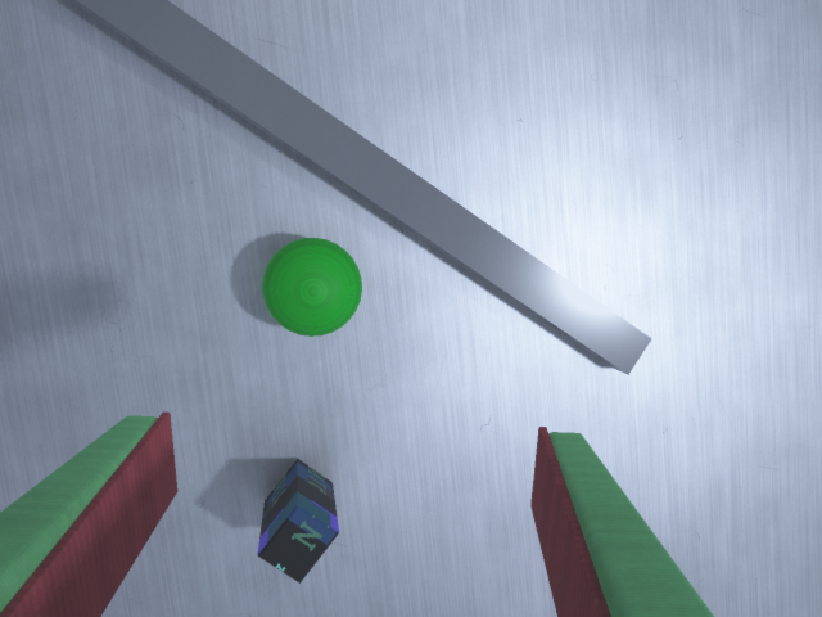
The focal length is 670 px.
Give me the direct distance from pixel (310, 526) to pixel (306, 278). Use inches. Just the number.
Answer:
3.6
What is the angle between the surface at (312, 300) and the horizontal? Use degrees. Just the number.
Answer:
10
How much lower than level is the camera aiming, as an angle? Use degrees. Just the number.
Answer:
79
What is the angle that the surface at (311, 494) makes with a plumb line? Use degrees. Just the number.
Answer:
0
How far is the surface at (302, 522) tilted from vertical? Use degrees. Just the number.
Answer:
90
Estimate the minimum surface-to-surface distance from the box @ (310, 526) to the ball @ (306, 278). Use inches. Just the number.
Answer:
2.3
